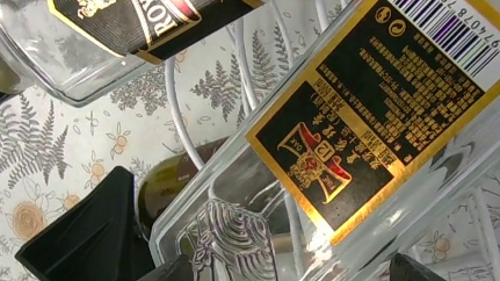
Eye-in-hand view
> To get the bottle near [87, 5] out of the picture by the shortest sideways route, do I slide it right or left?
left
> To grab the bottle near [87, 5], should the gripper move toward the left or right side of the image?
left
